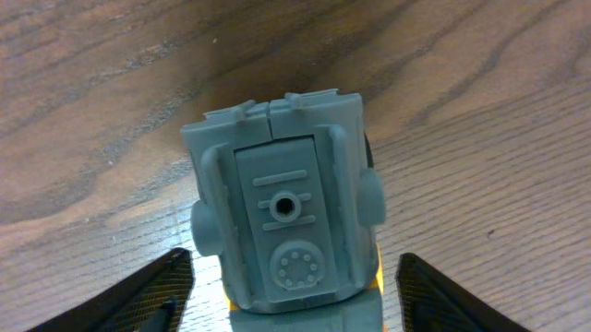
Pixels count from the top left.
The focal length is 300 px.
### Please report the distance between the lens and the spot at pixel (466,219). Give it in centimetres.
The camera's distance to the spot at pixel (466,219) comes out to 14.9cm.

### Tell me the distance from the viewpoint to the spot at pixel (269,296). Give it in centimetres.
The depth of the spot at pixel (269,296) is 7.2cm.

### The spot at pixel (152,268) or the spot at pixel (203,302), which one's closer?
Of the spot at pixel (203,302) and the spot at pixel (152,268), the one in front from the camera's view is the spot at pixel (152,268).

